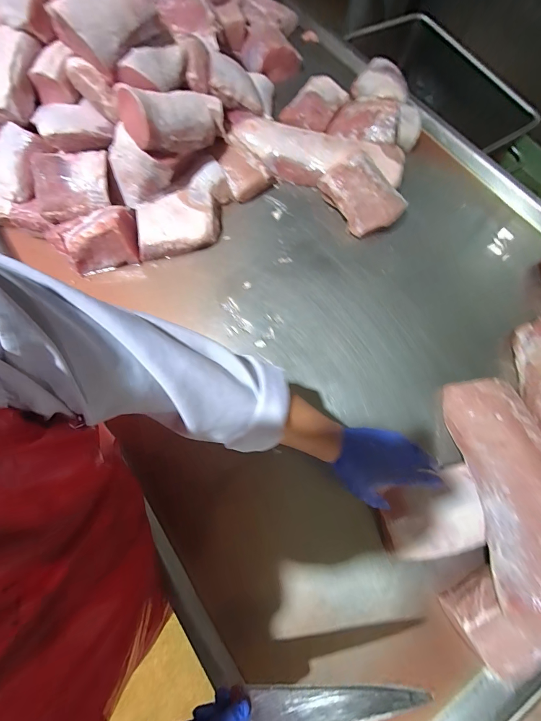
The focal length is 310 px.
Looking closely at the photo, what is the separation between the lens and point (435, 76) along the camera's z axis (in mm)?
1295

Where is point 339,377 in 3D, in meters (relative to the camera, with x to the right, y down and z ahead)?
(0.142, 0.036, 0.638)

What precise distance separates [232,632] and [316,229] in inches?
32.11

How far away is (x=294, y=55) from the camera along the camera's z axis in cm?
87.8

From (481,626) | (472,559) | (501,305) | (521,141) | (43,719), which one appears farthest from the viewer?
(521,141)

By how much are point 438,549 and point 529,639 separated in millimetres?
147

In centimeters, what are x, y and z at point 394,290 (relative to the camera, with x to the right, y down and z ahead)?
(28.6, -16.2, 72.1)

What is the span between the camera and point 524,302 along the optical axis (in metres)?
0.697

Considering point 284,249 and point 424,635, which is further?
point 284,249

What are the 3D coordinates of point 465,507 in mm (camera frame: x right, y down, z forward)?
(317, 239, 508)

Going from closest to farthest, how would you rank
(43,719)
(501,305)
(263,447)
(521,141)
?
(43,719) → (263,447) → (501,305) → (521,141)

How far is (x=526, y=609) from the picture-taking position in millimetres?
437

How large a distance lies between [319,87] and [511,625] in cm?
117.3

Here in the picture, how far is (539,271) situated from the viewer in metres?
0.711

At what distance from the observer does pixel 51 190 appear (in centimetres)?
63.2

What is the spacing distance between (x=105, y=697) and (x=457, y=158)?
115.3 centimetres

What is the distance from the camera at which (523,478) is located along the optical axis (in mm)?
482

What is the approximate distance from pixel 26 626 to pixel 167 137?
0.738m

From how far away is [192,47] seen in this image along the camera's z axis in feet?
2.215

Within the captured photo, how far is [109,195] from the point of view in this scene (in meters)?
0.654

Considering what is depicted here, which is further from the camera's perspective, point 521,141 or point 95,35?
point 521,141

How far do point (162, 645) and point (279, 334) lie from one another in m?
1.348

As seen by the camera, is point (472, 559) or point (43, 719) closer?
point (43, 719)
